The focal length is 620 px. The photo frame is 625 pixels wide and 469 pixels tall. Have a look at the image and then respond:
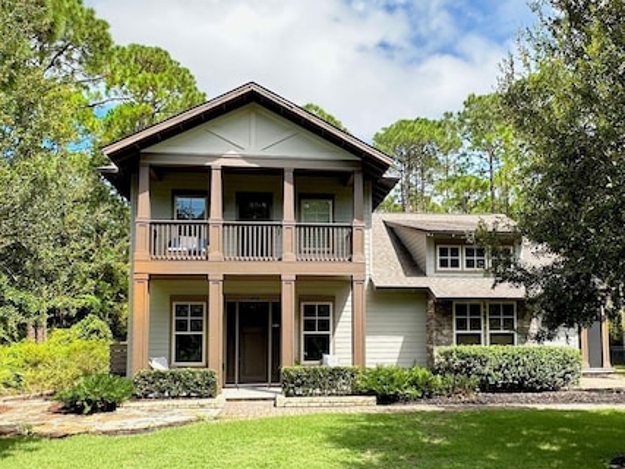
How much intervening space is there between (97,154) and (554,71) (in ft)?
70.2

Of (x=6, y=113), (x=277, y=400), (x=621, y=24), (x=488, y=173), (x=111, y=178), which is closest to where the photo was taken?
(x=621, y=24)

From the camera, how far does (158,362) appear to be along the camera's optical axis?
15.8 metres

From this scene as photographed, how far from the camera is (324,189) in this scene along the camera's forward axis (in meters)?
17.9

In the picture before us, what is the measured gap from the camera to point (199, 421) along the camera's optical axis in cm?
1203

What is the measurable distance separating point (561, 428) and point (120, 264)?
21312 millimetres

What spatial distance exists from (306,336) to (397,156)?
2461 cm

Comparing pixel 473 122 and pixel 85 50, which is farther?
pixel 473 122

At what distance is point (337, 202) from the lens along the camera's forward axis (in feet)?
58.7

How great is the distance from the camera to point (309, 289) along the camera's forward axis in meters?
17.6

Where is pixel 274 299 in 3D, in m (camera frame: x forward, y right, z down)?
(17.69, -1.06, 1.84)

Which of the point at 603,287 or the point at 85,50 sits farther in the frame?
the point at 85,50

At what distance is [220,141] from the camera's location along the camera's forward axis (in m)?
16.1

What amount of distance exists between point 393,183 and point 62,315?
16836 mm

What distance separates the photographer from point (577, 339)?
18.9m

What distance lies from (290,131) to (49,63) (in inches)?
485

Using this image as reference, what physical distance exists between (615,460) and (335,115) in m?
27.6

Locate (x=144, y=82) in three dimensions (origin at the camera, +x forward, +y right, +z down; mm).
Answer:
(26656, -7039, -6372)

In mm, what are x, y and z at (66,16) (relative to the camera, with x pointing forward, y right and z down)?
(22840, -8749, -7770)

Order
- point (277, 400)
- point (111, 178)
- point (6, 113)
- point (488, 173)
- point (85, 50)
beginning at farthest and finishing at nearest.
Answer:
point (488, 173) → point (85, 50) → point (111, 178) → point (277, 400) → point (6, 113)

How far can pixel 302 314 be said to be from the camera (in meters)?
17.7

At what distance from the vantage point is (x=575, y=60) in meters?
8.41

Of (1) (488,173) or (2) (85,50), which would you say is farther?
(1) (488,173)
